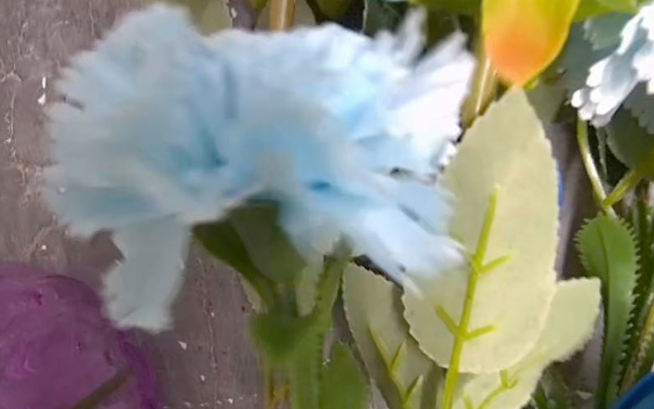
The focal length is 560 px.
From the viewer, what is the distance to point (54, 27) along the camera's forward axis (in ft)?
0.692

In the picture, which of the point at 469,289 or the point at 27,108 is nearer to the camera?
the point at 469,289

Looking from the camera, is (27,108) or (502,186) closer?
(502,186)

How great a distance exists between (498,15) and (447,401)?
76mm

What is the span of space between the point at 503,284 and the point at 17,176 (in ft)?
0.614

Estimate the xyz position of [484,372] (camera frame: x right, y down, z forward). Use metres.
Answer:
(0.035, 0.035, 0.121)

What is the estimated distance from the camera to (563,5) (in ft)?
0.330

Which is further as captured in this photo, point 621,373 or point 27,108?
point 27,108

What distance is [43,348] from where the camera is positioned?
0.170m

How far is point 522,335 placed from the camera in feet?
0.389

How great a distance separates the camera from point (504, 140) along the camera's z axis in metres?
0.115

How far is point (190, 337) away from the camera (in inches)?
7.52

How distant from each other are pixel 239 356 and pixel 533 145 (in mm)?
116

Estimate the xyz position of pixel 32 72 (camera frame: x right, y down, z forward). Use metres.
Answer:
(-0.110, -0.045, 0.214)

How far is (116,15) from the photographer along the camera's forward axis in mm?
201

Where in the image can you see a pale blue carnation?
(258, 143)

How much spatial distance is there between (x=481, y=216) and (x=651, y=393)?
0.046 meters

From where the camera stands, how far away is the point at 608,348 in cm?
12.7
